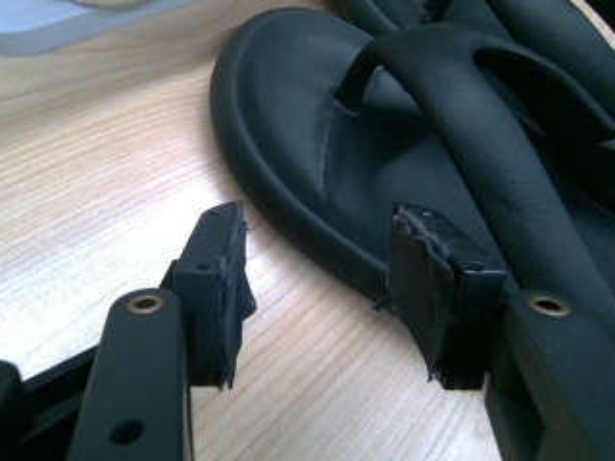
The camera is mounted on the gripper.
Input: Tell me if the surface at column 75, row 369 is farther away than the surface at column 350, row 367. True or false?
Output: False.
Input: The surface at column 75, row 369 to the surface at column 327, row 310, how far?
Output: 10.8 cm.
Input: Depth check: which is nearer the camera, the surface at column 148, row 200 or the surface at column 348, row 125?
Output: The surface at column 148, row 200.
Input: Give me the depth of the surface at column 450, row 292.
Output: 7.7 cm.
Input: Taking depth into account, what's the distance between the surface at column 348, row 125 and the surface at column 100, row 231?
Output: 10.8 cm.
